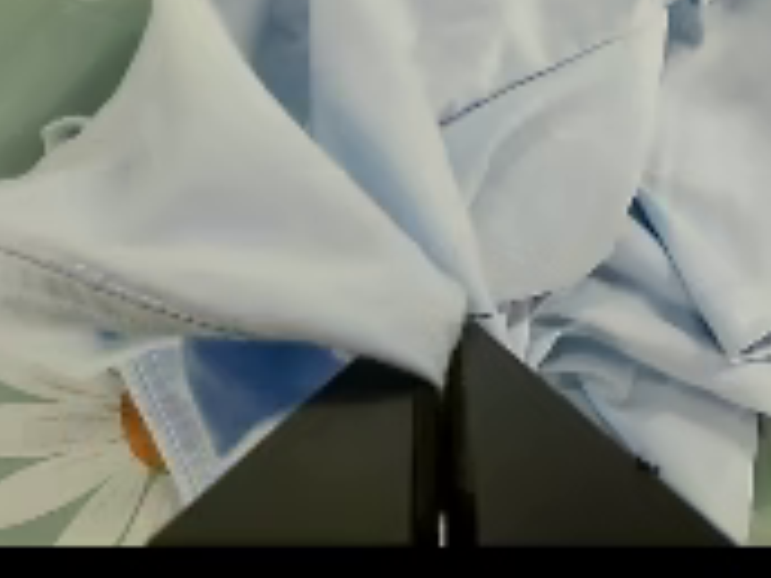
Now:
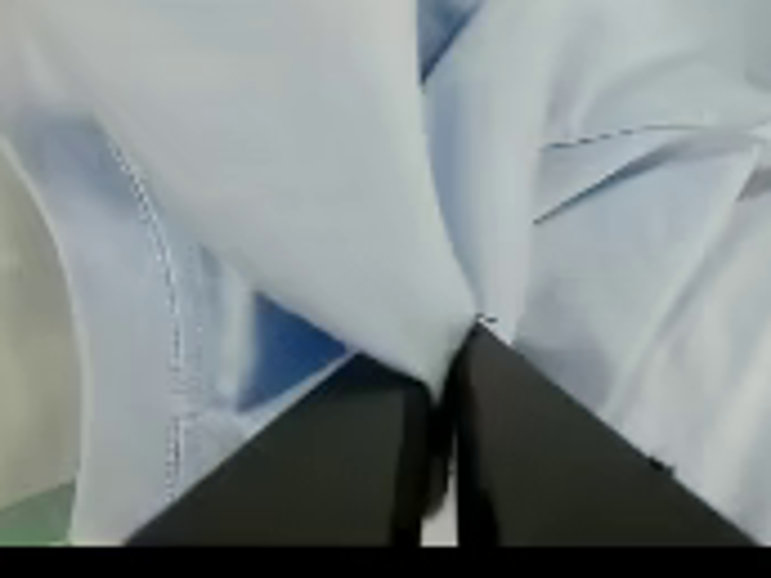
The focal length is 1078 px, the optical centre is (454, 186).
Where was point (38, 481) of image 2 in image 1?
out of view
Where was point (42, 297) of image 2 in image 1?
out of view
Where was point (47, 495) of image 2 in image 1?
out of view
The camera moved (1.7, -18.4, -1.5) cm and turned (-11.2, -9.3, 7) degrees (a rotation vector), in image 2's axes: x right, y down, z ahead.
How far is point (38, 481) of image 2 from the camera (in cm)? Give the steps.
Same point in image 1: out of view, so can't triangulate
Depth by eye ~ 26.6 cm
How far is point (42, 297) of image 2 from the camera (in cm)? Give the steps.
Same point in image 1: out of view, so can't triangulate
Depth by eye ~ 26.0 cm
